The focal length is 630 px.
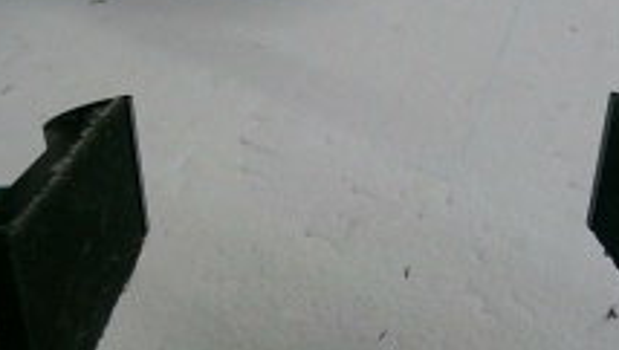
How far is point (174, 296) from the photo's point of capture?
0.550ft

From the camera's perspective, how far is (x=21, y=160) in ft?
0.636

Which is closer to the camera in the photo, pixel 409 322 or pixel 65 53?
pixel 409 322

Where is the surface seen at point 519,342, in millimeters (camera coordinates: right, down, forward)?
(53, 42, 159)

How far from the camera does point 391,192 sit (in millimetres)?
186

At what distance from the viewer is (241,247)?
6.92 inches

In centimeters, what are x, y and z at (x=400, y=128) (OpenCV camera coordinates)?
(2.9, -1.5, 20.0)

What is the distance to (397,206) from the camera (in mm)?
183

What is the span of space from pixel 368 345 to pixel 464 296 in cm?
2.9

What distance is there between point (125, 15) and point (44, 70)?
0.119 ft

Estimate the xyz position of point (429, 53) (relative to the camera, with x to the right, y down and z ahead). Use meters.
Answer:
(0.042, -0.043, 0.220)

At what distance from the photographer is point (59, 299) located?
3.17 inches

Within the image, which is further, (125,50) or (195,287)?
(125,50)

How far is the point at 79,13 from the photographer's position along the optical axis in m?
0.234

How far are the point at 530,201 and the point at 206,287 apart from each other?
9.6cm

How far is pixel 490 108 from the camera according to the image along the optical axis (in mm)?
205

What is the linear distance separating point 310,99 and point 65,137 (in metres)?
0.123

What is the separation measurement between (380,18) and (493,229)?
94 millimetres

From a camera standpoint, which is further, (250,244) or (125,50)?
(125,50)

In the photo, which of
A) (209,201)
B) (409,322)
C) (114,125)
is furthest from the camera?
(209,201)

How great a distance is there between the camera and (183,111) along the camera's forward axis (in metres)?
0.205

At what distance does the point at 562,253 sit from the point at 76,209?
135mm

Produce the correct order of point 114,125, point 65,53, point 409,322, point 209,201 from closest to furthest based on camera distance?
point 114,125 < point 409,322 < point 209,201 < point 65,53
